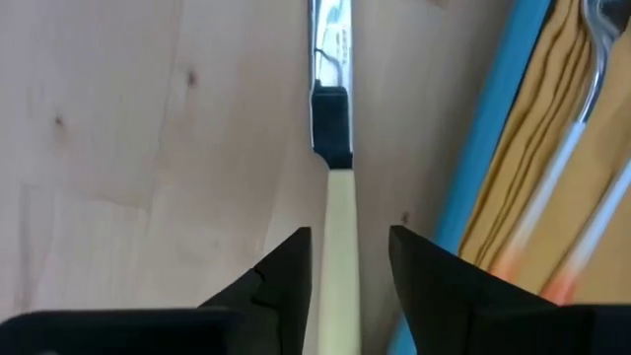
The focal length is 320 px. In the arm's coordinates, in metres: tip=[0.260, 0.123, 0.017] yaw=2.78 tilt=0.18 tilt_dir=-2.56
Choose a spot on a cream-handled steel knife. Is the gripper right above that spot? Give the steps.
Cream-handled steel knife: pixel (335, 197)
Going straight down, the gripper lands at: (339, 220)
Gap right in the picture ≈ -0.001 m
Gap up in the picture ≈ 0.009 m
Picture right, in the arm's axes = (cos(yaw), sin(yaw)) = (cos(2.78), sin(2.78)) = (-0.935, 0.354)
Picture up, in the arm's axes = (-sin(yaw), cos(yaw)) = (-0.354, -0.935)
Move = gap right * picture right + gap up * picture up = -0.001 * (-0.935, 0.354) + 0.009 * (-0.354, -0.935) = (-0.002, -0.009) m
Goal = tip + move = (0.260, 0.123) + (-0.002, -0.009) = (0.258, 0.114) m
Length of the move = sqrt((-0.002)^2 + (-0.009)^2) = 0.009 m
Lined up (within 0.02 m)? 0.009 < 0.02, so yes
